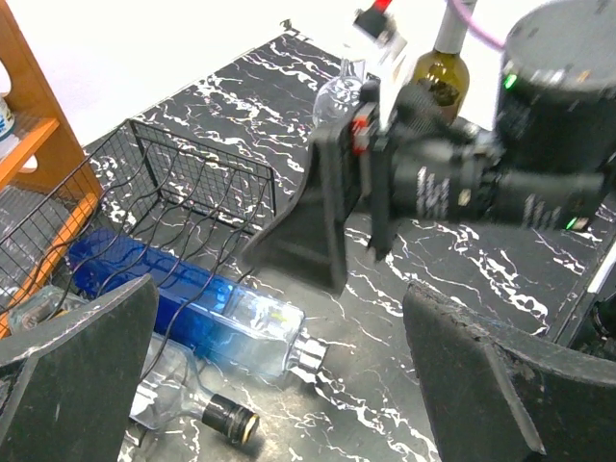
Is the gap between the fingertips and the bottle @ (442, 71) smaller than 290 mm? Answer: nope
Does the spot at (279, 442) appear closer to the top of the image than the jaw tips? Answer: nope
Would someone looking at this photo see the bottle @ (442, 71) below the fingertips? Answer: nope
